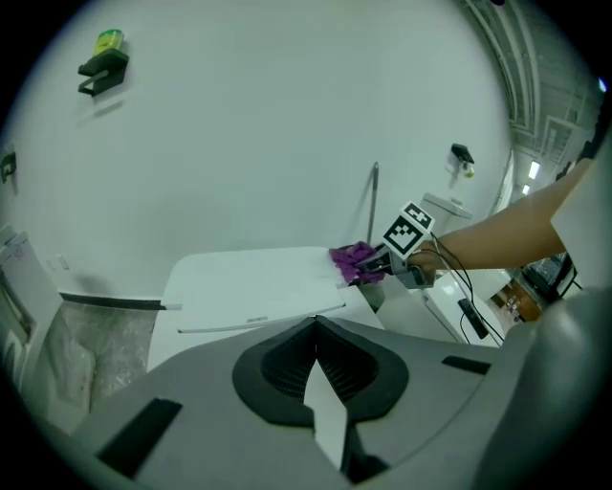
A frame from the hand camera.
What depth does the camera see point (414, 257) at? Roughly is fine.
Maybe 0.24 metres.
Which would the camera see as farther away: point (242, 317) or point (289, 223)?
That would be point (289, 223).
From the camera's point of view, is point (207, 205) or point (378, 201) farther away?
Point (378, 201) is deeper.
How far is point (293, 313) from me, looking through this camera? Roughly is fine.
I'd estimate 0.25 metres.
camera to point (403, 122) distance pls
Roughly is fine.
Somewhere near 0.45 metres.
